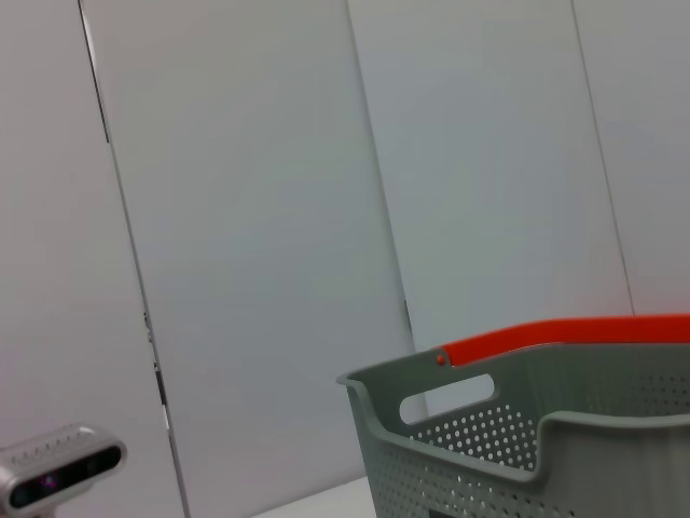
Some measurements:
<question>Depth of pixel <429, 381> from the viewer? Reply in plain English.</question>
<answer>Around 64.1 centimetres.</answer>
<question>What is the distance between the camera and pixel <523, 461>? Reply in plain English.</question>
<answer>Somewhere near 66.9 centimetres.</answer>
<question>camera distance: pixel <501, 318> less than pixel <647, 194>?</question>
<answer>No</answer>
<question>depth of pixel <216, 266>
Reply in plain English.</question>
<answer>That's 87.1 centimetres.</answer>
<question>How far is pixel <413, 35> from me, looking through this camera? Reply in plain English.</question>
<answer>About 85.0 centimetres.</answer>
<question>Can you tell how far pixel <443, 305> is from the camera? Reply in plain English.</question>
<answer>That's 89.4 centimetres.</answer>
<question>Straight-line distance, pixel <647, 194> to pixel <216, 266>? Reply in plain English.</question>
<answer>roughly 53.0 centimetres</answer>
